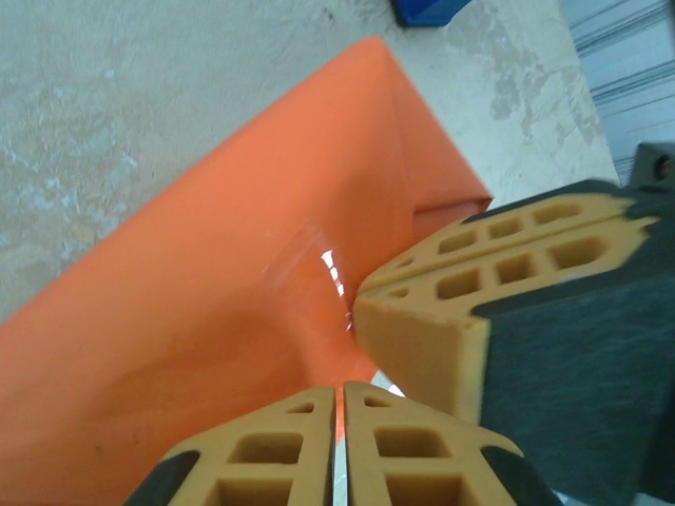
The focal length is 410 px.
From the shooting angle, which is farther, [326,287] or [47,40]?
[47,40]

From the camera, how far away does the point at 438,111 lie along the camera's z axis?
1.183ft

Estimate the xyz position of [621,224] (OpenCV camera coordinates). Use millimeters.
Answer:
(60, -5, 85)

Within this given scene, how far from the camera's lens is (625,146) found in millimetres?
607

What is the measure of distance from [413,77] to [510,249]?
293 millimetres

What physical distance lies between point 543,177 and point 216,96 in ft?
1.195

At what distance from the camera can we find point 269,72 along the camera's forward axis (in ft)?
0.886

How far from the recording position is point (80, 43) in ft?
0.688

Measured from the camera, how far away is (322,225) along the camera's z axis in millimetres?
101

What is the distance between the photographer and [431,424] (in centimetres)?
7.1

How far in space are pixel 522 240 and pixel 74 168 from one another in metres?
0.209

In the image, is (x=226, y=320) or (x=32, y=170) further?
(x=32, y=170)

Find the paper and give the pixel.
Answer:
(190, 317)

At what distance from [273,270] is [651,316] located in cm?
7.2

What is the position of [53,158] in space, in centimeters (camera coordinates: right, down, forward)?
(-13.8, -4.5, 20.0)

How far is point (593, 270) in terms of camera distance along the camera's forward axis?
0.243 feet

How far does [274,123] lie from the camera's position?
10.3 centimetres

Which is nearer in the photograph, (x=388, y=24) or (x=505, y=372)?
(x=505, y=372)
